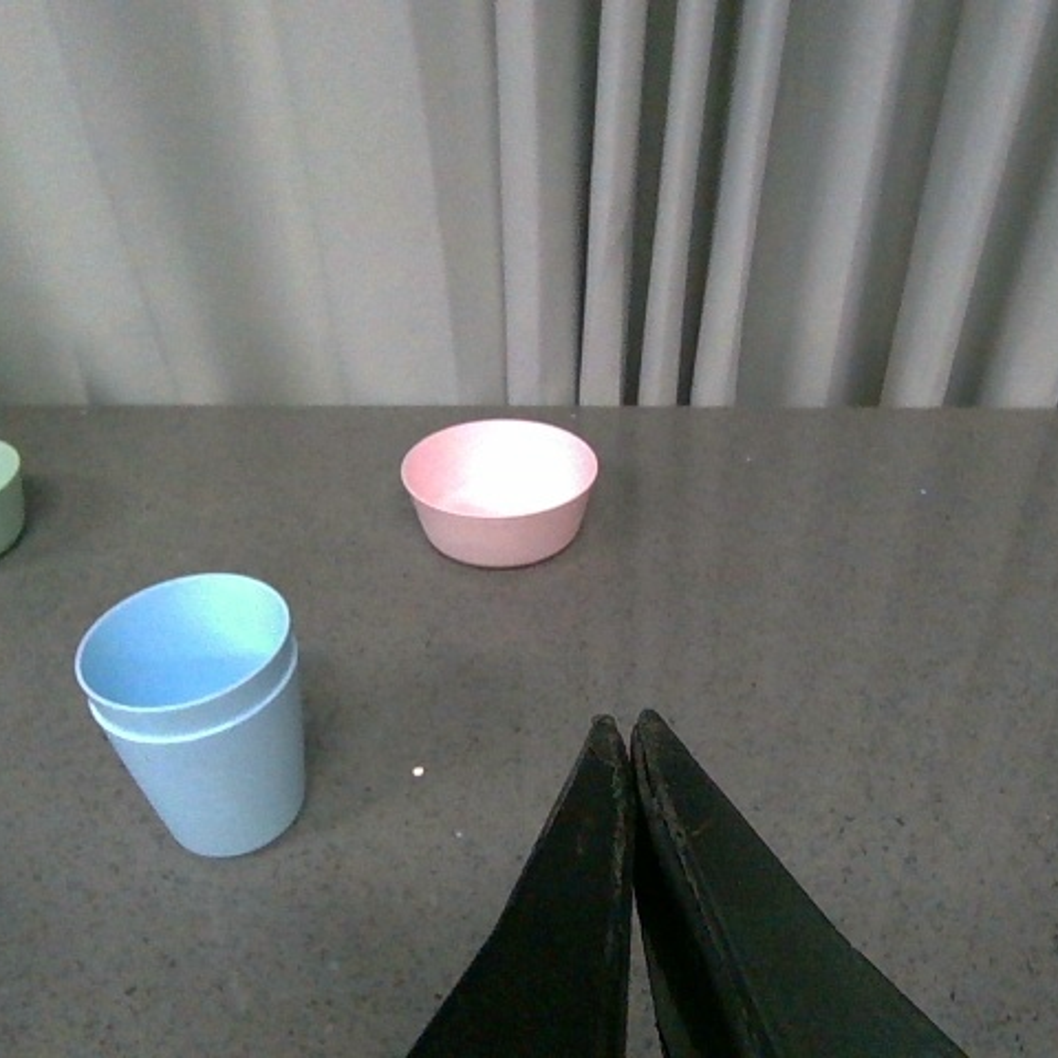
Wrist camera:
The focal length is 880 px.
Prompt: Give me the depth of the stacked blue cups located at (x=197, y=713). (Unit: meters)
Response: Around 0.298 meters.

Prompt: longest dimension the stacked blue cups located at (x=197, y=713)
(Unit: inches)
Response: It measures roughly 4.5 inches.

